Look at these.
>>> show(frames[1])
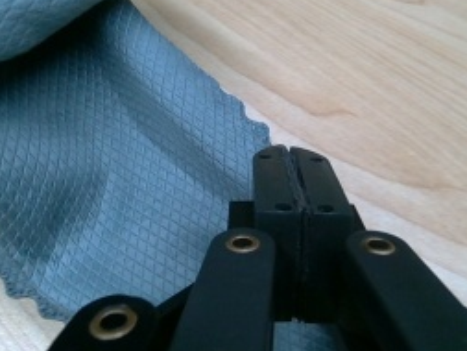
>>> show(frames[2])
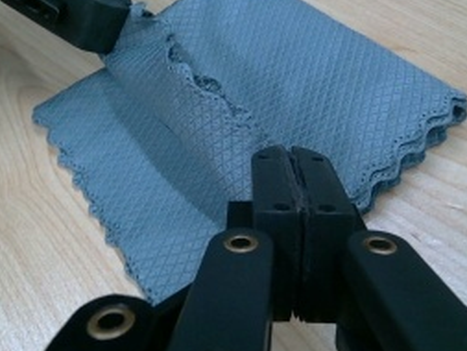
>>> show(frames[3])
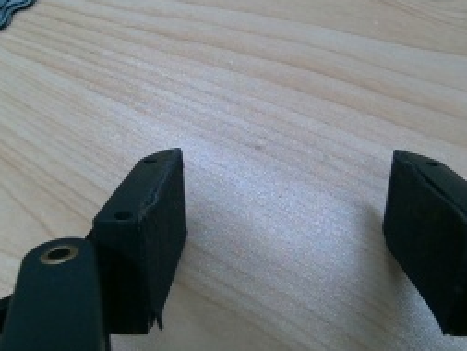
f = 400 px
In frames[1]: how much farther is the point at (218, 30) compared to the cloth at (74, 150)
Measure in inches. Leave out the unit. 2.5
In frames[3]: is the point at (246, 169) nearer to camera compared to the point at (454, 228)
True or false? False
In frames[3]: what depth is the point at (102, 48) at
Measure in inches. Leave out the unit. 5.6
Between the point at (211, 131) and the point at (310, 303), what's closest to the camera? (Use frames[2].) point at (310, 303)
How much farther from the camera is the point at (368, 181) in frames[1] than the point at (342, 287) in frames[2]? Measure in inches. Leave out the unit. 3.2
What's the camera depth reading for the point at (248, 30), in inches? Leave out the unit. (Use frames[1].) 7.8
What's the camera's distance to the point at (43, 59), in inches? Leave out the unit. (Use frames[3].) 5.5
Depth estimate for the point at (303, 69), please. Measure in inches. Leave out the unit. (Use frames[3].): 5.3
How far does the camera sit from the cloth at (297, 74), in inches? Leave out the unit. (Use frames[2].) 5.3
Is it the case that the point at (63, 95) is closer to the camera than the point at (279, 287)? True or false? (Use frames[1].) False
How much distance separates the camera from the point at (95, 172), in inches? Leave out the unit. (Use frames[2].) 5.8
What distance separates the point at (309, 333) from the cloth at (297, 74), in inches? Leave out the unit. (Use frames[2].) 3.2
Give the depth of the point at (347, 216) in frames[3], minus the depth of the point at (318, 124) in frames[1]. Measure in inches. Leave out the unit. -2.4
